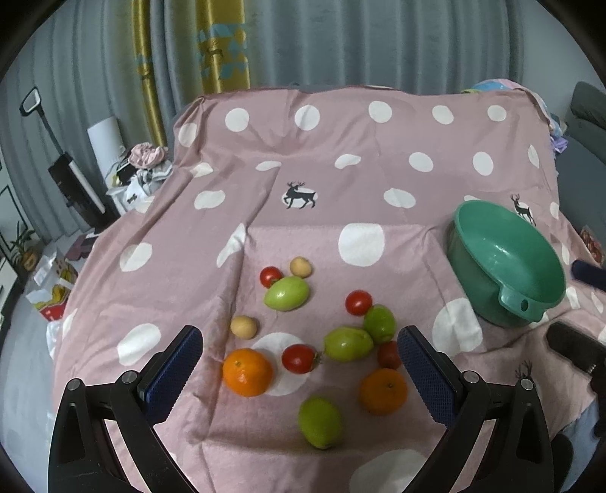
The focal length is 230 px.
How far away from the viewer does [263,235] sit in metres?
0.325

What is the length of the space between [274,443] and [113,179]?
0.827 metres

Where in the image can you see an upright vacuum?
(72, 178)

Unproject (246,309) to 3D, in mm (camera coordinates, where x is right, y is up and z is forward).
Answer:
(-64, -59, 265)

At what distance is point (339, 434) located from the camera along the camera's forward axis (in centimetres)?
14.1

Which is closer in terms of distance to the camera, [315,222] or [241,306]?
[241,306]

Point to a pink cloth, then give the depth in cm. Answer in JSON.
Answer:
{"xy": [340, 159], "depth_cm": 54.5}

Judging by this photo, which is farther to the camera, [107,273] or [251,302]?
[107,273]

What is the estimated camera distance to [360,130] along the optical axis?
536mm

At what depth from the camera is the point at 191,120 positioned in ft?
1.674

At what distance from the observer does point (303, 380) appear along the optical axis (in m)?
0.205

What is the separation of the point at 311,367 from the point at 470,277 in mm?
203

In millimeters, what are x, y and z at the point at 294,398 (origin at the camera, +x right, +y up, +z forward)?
(-7, -130, 192)

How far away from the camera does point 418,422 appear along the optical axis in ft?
0.507

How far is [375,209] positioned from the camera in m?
0.398

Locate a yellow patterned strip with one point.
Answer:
[224,42]

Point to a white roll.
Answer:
[108, 138]

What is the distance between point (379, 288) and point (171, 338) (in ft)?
0.857

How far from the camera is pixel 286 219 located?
0.379 meters

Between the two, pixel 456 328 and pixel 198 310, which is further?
pixel 198 310

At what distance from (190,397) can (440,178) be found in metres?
0.631
